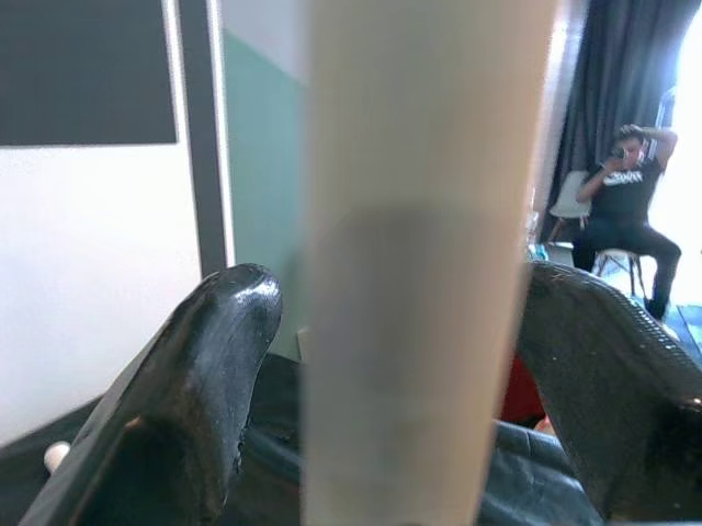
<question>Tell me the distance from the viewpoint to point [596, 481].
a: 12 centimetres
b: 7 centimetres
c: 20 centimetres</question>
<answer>b</answer>
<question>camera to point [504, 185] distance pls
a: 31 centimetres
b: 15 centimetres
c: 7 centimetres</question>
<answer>c</answer>
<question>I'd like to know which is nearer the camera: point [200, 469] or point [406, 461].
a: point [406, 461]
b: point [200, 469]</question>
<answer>b</answer>
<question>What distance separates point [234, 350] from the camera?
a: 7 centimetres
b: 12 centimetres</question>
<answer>a</answer>
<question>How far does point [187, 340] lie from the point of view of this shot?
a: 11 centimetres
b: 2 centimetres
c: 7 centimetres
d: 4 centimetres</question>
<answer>c</answer>
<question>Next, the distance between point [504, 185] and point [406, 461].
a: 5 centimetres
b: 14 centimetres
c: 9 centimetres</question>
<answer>a</answer>
